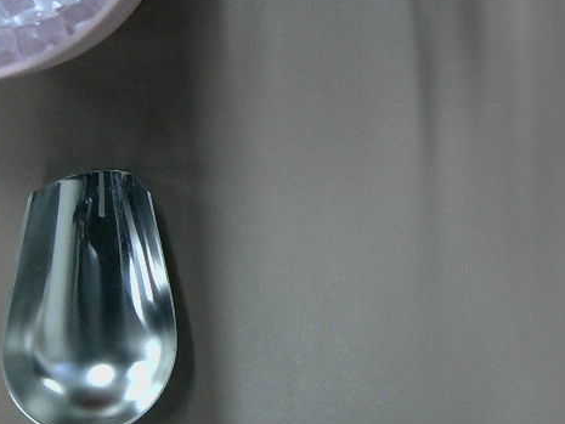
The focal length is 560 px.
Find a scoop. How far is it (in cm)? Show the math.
Pixel: (88, 352)
Edge pixels: (7, 312), (176, 341)
Apparent size = sqrt((176 - 7)**2 + (341 - 312)**2) = 171 px
Physical size ~ 9.4 cm
Distance from the camera = focal length * physical size / apparent size = 560 * 9.4 / 171 = 30.8 cm
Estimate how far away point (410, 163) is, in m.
0.351
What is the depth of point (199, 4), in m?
0.338
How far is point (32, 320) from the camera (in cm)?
31.7
